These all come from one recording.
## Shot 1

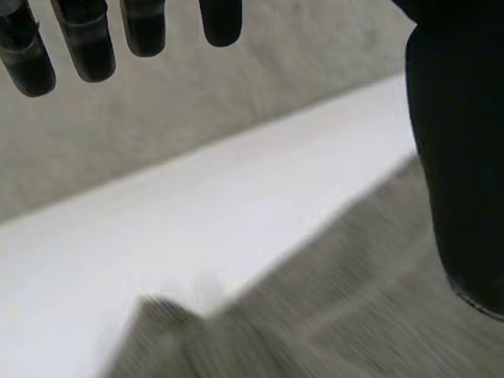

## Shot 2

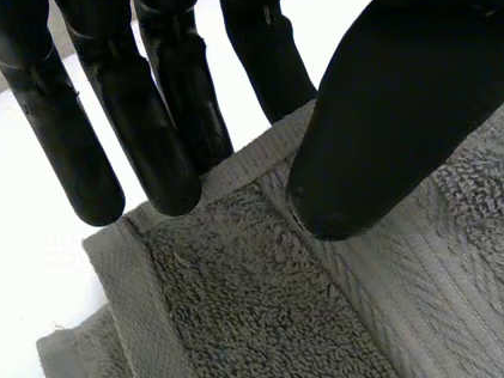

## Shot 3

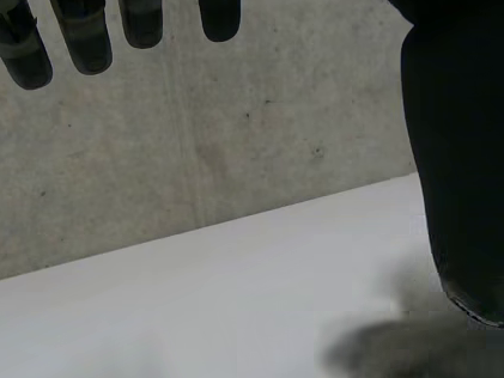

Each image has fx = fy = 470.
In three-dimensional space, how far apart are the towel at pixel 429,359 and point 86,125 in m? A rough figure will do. 0.51
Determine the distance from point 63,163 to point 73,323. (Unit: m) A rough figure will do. 0.27
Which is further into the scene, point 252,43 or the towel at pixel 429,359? point 252,43
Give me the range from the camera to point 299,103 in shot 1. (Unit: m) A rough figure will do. 0.77
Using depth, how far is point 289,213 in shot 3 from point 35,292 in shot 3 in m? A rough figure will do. 0.37
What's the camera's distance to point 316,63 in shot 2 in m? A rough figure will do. 0.34
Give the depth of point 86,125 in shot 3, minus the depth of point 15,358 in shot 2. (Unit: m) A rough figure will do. 0.40
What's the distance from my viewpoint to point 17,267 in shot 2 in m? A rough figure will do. 0.28
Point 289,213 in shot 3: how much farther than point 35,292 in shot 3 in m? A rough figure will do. 0.18
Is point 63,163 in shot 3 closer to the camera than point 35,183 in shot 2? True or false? False
